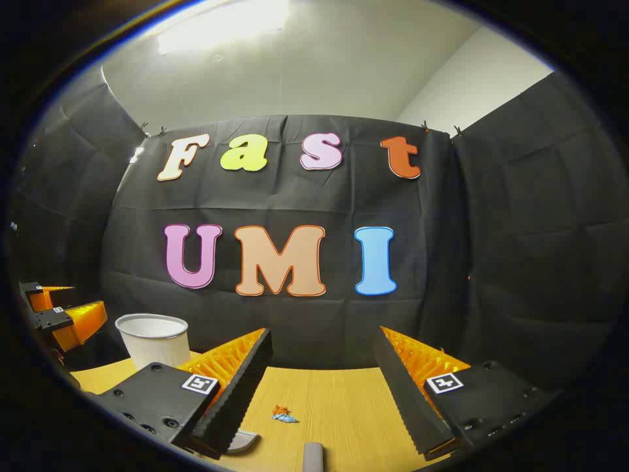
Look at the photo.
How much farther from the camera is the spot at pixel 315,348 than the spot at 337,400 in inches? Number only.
8.5
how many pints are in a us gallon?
eight pints
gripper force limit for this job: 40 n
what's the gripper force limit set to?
the gripper force limit is 40 n.
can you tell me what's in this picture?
a gripper with two dark and orange fingers reaches over a wooden table with a white bin and a few small items, in front of a dark cloth backdrop with colourful letters.
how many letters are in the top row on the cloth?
there are four letters in the top row.
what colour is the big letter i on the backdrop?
the letter i is light blue.
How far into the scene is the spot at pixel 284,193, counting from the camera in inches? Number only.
28.9
